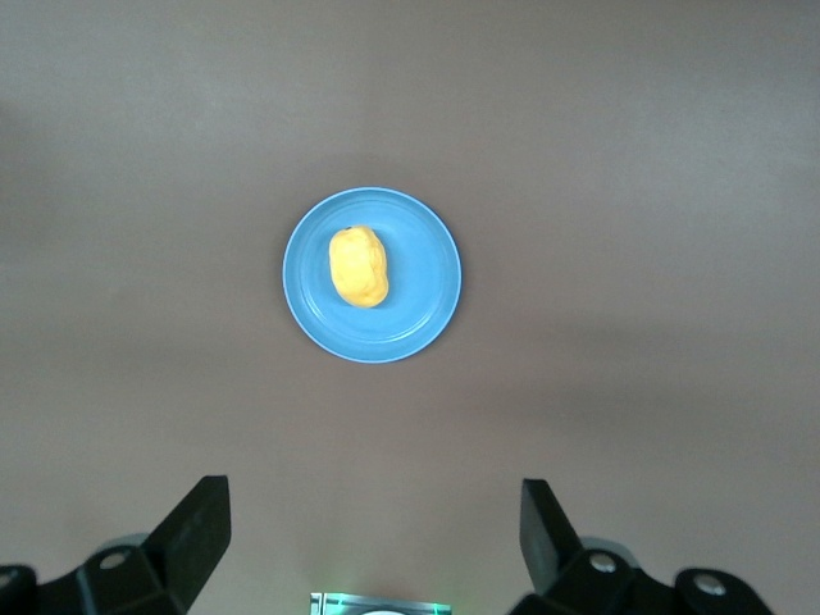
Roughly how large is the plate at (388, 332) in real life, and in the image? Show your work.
Physical span ≈ 19.9 cm
Edge pixels: (283, 274), (460, 274)
Span in the image = 460 - 283 = 177 px
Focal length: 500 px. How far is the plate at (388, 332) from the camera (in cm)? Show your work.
Depth = focal length × physical span / span in the image = 500 × 19.9 / 177 = 56.2 cm
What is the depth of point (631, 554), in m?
0.648
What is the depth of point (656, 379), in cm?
59.5
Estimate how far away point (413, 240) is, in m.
0.559
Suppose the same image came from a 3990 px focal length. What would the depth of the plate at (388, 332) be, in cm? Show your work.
Depth = focal length × physical span / span in the image = 3990 × 19.9 / 177 = 448.6 cm
